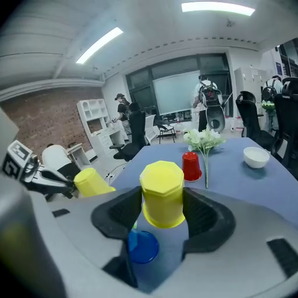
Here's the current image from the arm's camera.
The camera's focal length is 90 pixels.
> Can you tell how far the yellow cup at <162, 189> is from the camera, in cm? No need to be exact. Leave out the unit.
8
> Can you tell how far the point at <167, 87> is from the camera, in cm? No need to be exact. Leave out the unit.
258
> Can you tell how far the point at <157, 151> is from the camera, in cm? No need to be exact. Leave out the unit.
51
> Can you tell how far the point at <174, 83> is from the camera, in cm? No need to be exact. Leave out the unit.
243
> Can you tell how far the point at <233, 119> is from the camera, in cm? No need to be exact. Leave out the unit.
170
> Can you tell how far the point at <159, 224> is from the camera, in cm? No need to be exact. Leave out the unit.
10
